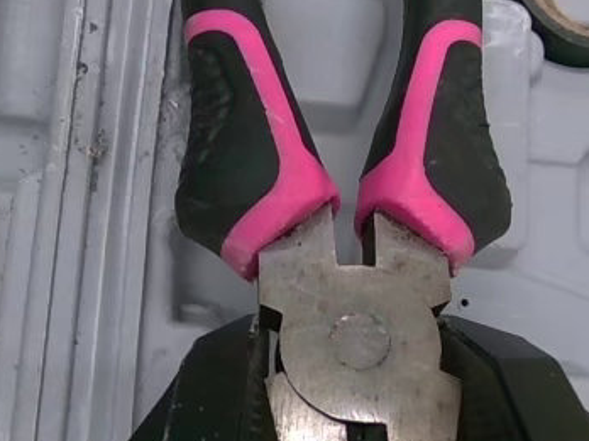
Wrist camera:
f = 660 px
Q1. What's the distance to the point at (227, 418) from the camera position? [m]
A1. 0.068 m

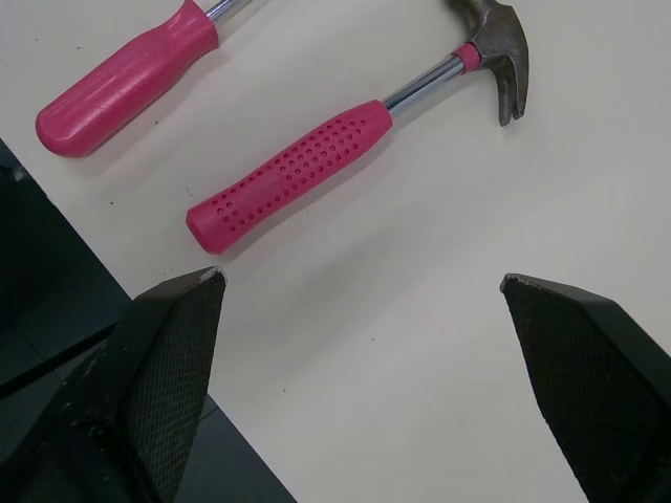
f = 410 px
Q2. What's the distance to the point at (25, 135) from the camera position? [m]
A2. 0.177 m

